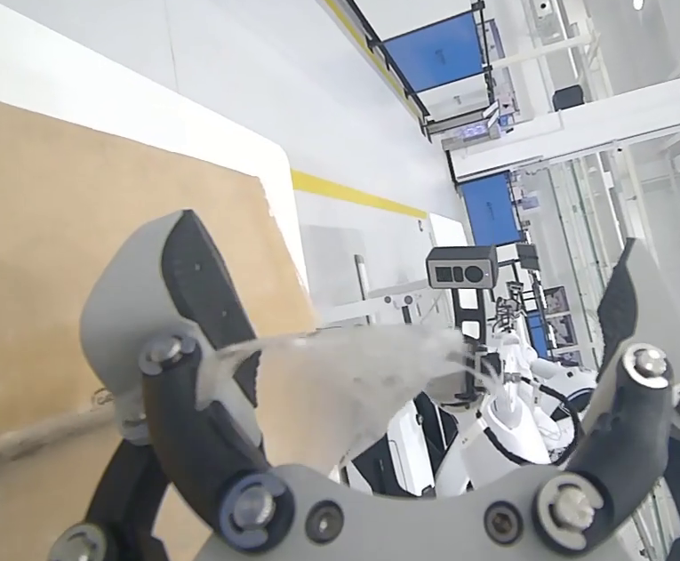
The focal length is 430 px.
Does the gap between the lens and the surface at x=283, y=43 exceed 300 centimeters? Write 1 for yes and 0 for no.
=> 0
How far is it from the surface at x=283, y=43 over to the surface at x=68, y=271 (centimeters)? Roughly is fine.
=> Looks like 235 centimeters.
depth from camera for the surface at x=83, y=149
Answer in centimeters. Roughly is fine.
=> Depth: 19 centimeters.
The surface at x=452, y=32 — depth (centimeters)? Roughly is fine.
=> Roughly 353 centimeters from the viewpoint.
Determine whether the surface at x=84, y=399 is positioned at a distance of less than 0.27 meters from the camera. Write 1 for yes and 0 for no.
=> 1
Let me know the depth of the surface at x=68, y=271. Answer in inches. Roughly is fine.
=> The camera is 7 inches from the surface at x=68, y=271.
